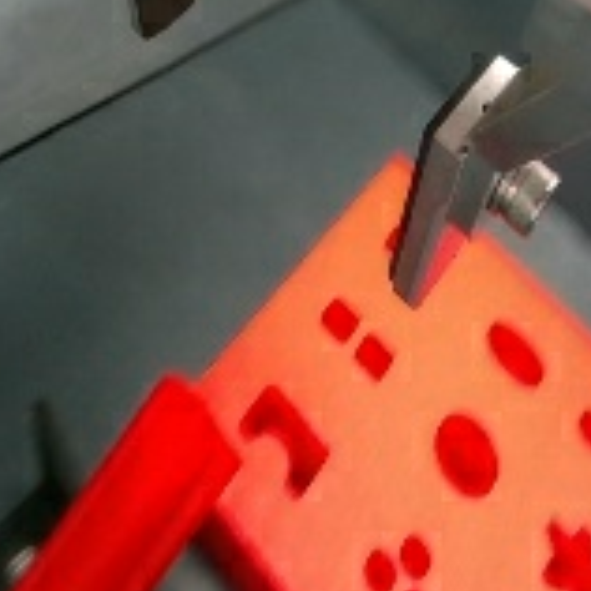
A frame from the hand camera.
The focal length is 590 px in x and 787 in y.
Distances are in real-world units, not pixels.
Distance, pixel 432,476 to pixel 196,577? 0.130 metres
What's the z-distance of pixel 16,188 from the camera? 0.382 metres
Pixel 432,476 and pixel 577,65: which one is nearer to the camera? Pixel 577,65
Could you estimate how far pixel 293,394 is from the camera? 0.316 metres
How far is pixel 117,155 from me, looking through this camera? 0.418 metres
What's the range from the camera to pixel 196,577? 0.312 metres
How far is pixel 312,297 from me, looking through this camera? 0.347 metres
